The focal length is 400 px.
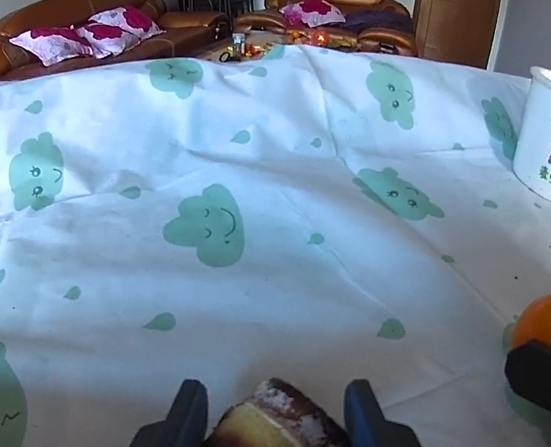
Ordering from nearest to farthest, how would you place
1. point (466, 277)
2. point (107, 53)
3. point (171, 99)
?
point (466, 277)
point (171, 99)
point (107, 53)

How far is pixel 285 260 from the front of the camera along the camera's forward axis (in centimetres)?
19.8

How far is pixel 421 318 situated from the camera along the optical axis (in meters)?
0.17

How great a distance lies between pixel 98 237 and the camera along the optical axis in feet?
0.69

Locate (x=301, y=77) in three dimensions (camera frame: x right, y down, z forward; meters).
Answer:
(0.020, -0.114, 0.297)

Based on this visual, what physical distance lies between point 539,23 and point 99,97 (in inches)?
147.28

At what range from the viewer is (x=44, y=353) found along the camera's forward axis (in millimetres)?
144

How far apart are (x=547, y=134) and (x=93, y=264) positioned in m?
0.33

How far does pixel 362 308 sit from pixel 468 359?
54 mm

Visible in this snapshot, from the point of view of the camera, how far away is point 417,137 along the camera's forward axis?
1.044 ft

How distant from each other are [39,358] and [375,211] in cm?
19.0

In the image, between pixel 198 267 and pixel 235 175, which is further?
pixel 235 175

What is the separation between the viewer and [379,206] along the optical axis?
23.9 cm

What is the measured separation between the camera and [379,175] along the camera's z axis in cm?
27.4

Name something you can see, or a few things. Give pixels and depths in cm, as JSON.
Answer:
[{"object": "cloud-print tablecloth", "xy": [221, 235], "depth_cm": 21.5}]

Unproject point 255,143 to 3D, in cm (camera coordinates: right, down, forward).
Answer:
(-1.4, -5.8, 28.3)

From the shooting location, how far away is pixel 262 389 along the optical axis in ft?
0.34

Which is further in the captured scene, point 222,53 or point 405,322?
point 222,53
